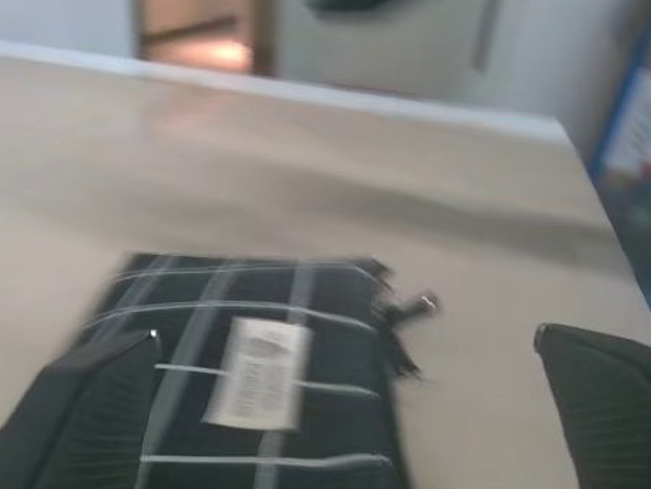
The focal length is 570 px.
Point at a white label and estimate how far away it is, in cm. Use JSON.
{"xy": [257, 391], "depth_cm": 19.4}
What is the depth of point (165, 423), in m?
0.18
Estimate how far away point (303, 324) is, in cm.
22.5
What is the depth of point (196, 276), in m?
0.25
